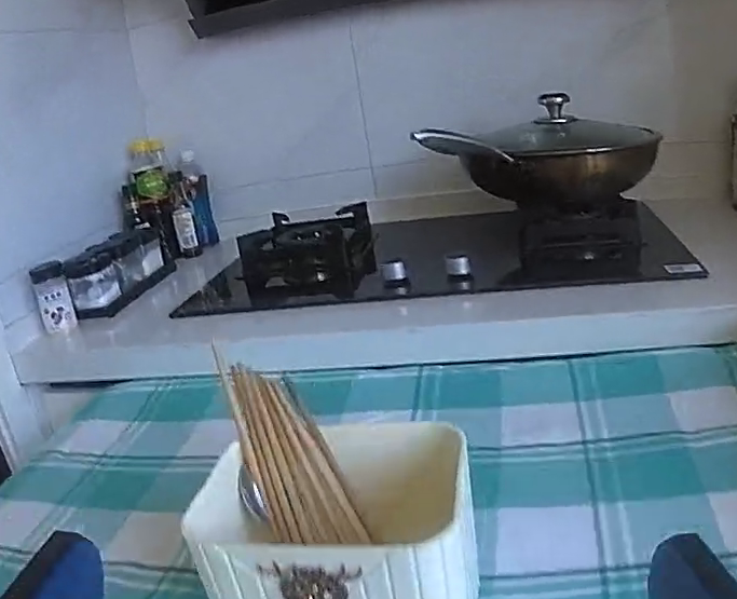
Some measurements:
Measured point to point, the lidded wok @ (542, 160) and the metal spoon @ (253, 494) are 0.600 m apart.
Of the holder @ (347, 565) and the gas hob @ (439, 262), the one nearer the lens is the holder.
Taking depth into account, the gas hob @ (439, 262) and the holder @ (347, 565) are 0.683 m apart.
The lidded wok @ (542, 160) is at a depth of 0.838 m.
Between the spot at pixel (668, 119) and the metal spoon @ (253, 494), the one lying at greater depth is the spot at pixel (668, 119).
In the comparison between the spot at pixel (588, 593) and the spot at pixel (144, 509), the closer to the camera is the spot at pixel (588, 593).
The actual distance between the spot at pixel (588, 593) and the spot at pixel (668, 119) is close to 1.008 m.
